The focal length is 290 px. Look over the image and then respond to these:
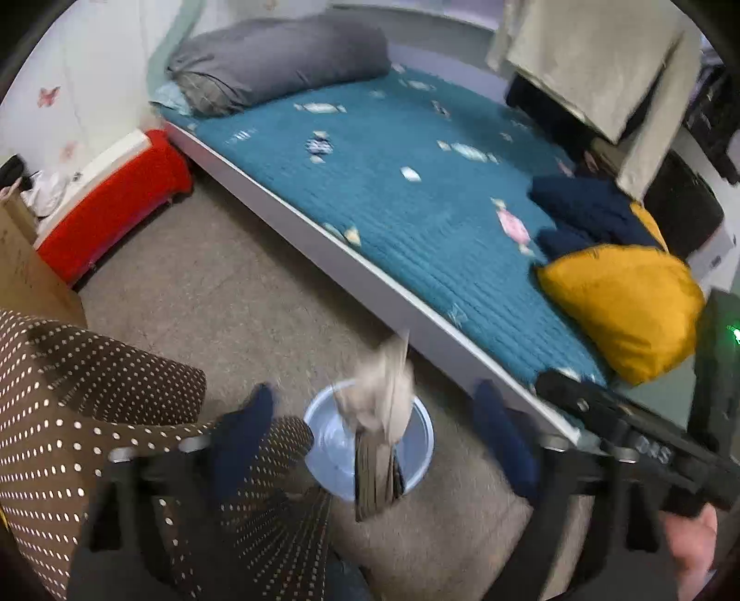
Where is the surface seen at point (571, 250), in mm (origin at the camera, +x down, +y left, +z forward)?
(-111, -382, 441)

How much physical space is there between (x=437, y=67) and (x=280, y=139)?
1.073 metres

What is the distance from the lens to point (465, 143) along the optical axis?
71.1 centimetres

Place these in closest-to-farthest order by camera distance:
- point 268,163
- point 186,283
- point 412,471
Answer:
point 412,471
point 268,163
point 186,283

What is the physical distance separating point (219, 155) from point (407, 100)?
699 millimetres

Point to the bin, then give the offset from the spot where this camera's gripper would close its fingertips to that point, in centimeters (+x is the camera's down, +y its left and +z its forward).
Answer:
[419, 444], offset (24.5, -9.5, 40.2)

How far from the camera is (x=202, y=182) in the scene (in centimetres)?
113.2

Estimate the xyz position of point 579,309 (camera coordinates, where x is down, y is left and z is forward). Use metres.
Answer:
(0.001, -0.338, 0.376)

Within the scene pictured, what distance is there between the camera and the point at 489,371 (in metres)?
0.427

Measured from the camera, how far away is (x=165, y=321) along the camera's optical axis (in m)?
0.793

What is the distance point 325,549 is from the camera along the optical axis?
8.72 inches

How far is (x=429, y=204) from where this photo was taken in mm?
538

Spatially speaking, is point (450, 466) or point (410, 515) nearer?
point (410, 515)

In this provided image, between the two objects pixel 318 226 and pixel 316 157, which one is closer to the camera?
pixel 318 226

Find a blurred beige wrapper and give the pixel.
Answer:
(379, 416)

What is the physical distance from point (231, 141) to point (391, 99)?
598mm

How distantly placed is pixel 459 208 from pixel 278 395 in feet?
2.164

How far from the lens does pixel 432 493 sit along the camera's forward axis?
651 mm

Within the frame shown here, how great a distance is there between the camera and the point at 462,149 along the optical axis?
68.7 centimetres
